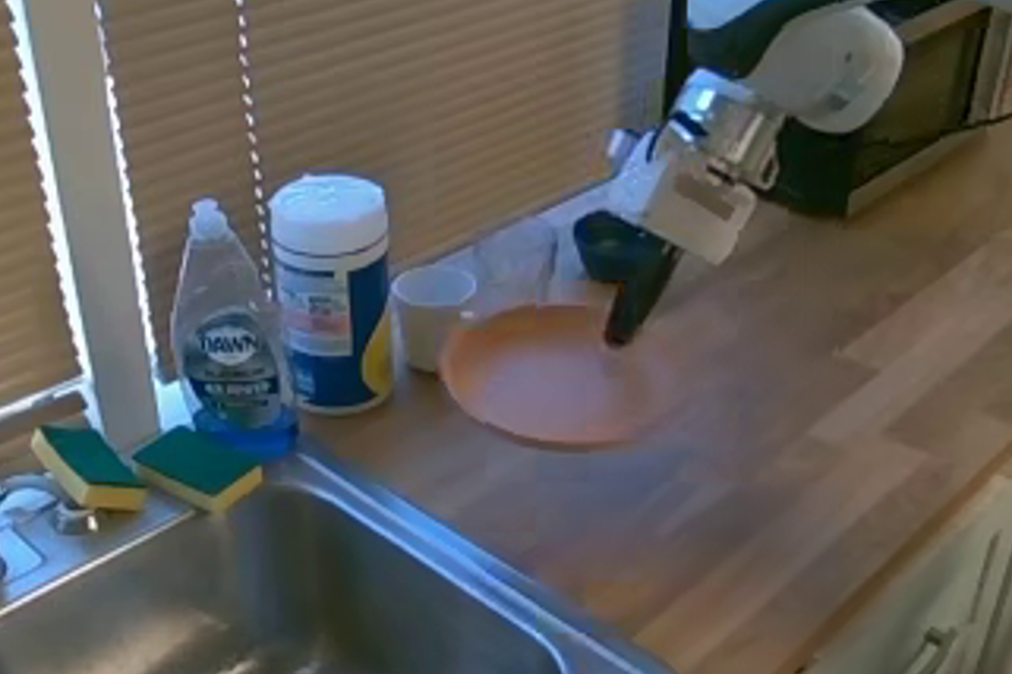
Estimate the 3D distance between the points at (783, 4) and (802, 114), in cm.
12.2
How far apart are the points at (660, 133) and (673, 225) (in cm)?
8.7
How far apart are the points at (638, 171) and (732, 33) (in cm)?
13.9
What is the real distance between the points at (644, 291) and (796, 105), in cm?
20.2
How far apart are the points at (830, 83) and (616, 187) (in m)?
0.177
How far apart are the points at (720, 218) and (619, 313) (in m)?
0.124
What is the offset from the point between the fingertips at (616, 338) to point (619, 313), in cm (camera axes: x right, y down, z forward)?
0.1, -2.2, -1.0
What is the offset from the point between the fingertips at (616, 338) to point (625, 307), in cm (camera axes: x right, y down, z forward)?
0.6, -2.7, -1.4
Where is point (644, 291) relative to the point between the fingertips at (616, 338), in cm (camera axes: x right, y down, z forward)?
2.0, -4.0, -2.6
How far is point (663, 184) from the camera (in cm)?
99.9
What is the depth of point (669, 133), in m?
1.002
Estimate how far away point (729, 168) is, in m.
1.052
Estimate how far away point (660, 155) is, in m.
0.995
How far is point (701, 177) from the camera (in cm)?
104.6
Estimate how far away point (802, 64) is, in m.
0.925
